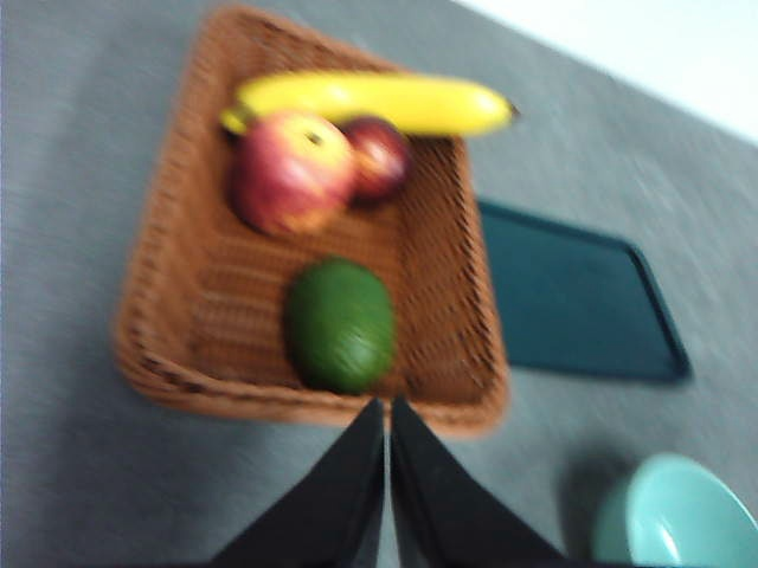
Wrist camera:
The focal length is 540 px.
On a mirror-reversed display of this view, which side of the banana would the red-yellow apple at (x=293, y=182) show up on, left or right?

right

Would nudging the banana leftward in the camera's view give it more room from the red-yellow apple?

no

